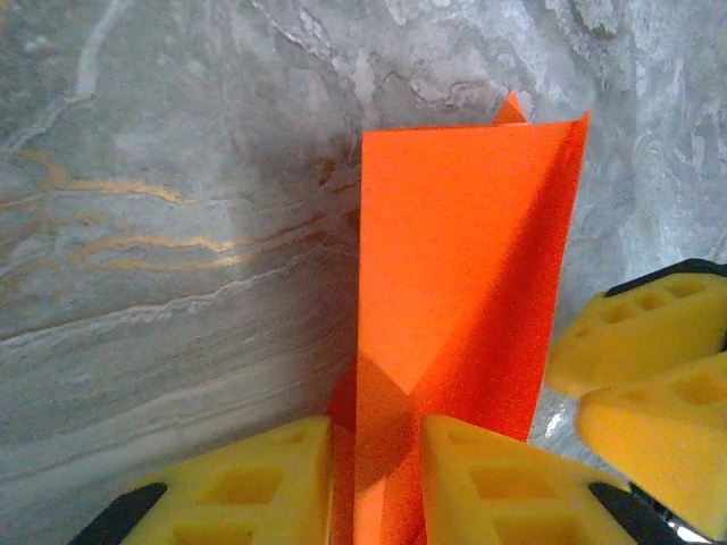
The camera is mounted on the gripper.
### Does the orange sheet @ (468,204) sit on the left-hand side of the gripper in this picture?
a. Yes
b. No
b.

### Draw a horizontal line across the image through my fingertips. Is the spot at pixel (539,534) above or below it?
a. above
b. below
b.

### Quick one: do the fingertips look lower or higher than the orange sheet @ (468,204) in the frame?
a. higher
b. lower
b.

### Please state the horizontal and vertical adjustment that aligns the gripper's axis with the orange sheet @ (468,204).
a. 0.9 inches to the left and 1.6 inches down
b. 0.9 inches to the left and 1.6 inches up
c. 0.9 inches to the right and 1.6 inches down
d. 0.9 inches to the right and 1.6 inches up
d.

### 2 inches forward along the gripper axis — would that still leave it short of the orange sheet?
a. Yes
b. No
b.

